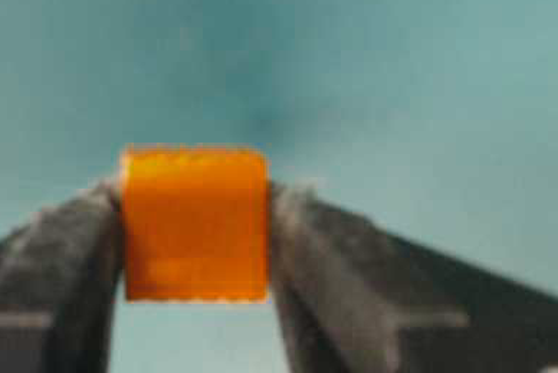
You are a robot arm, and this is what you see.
The small orange block at (193, 203) width? Tell me briefly. Answer: Roughly 21 millimeters.
What's the range from the camera to the small orange block at (193, 203)? Answer in a sentence. Answer: That's 138 millimeters.
